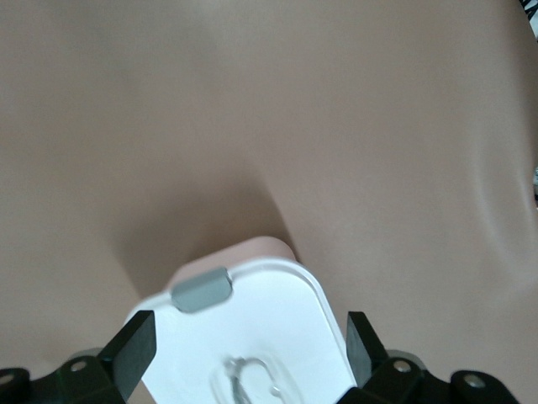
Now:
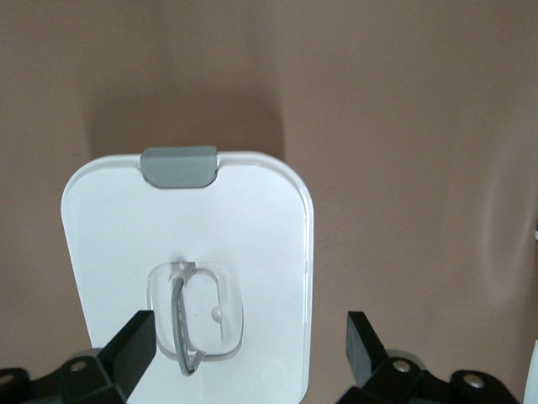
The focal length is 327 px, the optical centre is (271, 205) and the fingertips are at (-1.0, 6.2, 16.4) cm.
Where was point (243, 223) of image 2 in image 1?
[268, 315]
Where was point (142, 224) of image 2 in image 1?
[189, 342]
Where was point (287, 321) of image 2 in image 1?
[334, 378]
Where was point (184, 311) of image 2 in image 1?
[248, 397]
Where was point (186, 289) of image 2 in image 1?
[242, 380]
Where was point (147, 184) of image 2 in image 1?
[182, 313]
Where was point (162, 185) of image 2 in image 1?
[194, 309]
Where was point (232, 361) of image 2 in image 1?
out of view
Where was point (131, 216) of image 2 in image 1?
[179, 339]
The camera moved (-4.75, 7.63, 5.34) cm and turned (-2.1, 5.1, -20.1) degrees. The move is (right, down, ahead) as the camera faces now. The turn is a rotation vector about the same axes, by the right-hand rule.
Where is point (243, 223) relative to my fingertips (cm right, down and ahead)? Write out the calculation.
Match in image 1: (268, 315)
Lens distortion: small
Corrected for the turn = (268, 315) rotated by (2.1, -5.1, 20.1) degrees = (204, 290)
Shift in y = 290 - 223 = 67 px
Pixels from centre = 290 - 205 = 85 px
Depth = (focal length × move down - pixels from centre × move ahead) / shift = (327 × 7.63 - 85 × 5.34) / 67 = (2495.01 - 453.9) / 67 = 2041.11 / 67 = 30.5 cm
Right of the camera = (x - centre x) × depth / focal length = (243 - 271) × 30.5 / 327 = -2.6 cm
Down from the camera = (y - centre y) × depth / focal length = (223 - 205) × 30.5 / 327 = 1.7 cm
Offset = (right, down, depth) - fingertips = (-2.6, 1.7, 30.5) - (-1.0, 6.2, 16.4) = (-1.6, -4.5, 14.1) cm
Between the fingers? no
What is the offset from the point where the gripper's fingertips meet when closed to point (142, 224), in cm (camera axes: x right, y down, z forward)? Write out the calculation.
Match in image 1: (189, 342)
Lens distortion: small
Corrected for the turn = (189, 342) rotated by (2.1, -5.1, 20.1) degrees = (118, 290)
Shift in y = 290 - 224 = 66 px
Pixels from centre = 290 - 205 = 85 px
Depth = (focal length × move down - pixels from centre × move ahead) / shift = (327 × 7.63 - 85 × 5.34) / 66 = (2495.01 - 453.9) / 66 = 2041.11 / 66 = 30.9 cm
Right of the camera = (x - centre x) × depth / focal length = (142 - 271) × 30.9 / 327 = -12.2 cm
Down from the camera = (y - centre y) × depth / focal length = (224 - 205) × 30.9 / 327 = 1.8 cm
Offset = (right, down, depth) - fingertips = (-12.2, 1.8, 30.9) - (-1.0, 6.2, 16.4) = (-11.2, -4.4, 14.5) cm
Between the fingers? no
